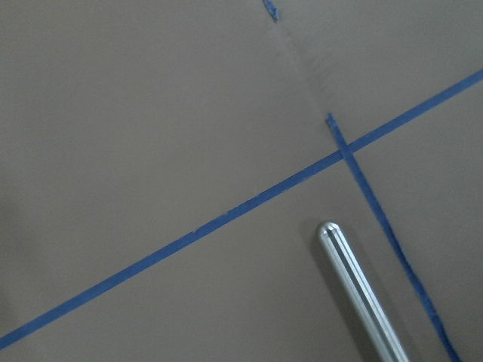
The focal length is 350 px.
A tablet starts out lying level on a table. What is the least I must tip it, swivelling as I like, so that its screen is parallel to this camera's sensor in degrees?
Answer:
5 degrees
